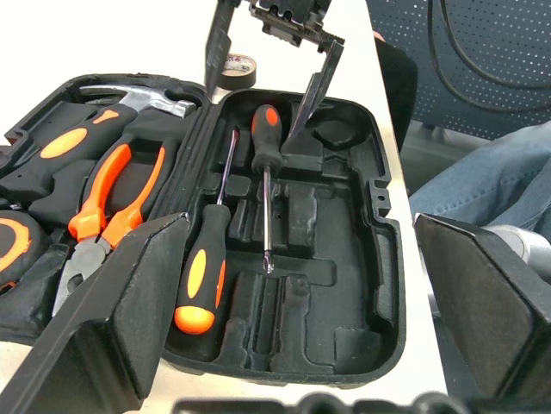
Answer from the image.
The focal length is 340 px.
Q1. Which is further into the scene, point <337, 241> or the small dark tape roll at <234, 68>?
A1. the small dark tape roll at <234, 68>

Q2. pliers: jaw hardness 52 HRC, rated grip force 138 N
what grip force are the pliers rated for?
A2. The pliers are rated for 138 N of grip force.

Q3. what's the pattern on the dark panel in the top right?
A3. It's covered in a regular grid of small holes.

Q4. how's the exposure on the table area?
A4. very bright, mostly blown out to white

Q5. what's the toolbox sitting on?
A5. a white tabletop

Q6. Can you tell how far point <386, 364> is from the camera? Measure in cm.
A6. ~16.3 cm

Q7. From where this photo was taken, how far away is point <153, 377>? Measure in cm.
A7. ~7.3 cm

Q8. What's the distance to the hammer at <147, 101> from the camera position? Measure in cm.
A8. ~30.6 cm

